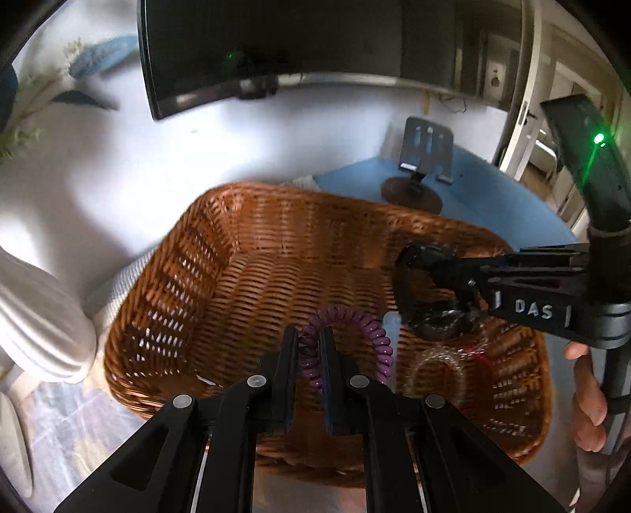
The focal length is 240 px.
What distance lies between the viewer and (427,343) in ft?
0.515

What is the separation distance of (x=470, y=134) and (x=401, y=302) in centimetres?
81.9

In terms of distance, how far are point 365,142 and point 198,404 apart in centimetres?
39.8

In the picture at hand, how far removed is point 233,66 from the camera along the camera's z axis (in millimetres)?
92

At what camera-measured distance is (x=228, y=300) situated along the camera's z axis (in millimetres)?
188

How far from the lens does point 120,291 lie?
19.0 centimetres

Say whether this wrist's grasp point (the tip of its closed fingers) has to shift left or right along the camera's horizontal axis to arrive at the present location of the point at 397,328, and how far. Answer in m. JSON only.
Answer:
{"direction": "right", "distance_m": 0.057}

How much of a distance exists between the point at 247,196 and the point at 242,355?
13.0cm

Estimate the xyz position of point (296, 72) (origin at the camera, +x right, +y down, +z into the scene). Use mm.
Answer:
(-9, -123, 115)

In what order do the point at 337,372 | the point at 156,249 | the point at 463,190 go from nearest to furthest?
the point at 337,372
the point at 156,249
the point at 463,190

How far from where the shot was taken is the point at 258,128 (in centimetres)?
22.7

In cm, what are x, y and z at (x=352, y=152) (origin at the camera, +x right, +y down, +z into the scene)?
(6.7, -18.3, 34.6)

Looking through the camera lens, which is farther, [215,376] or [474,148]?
[474,148]

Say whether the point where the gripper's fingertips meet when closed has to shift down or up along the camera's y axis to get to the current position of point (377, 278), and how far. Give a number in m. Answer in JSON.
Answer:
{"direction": "up", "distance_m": 0.027}

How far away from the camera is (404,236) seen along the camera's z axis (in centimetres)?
19.3

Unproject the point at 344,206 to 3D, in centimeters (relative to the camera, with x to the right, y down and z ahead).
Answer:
(2.7, -5.1, 19.1)

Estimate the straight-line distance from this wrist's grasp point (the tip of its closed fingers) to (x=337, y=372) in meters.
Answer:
0.049

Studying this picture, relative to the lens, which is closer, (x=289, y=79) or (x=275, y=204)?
(x=289, y=79)

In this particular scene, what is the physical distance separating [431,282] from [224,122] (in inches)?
9.92

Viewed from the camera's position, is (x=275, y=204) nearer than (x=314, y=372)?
No

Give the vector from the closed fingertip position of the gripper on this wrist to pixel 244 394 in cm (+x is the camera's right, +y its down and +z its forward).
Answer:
(-2.1, 0.6, -6.0)

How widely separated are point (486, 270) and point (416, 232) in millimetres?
79

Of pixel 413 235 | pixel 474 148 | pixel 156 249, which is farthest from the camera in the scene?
pixel 474 148

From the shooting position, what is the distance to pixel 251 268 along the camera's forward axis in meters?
0.208

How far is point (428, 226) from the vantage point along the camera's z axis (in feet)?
0.605

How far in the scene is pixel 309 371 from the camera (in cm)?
11.4

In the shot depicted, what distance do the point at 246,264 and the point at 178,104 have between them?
14.5 cm
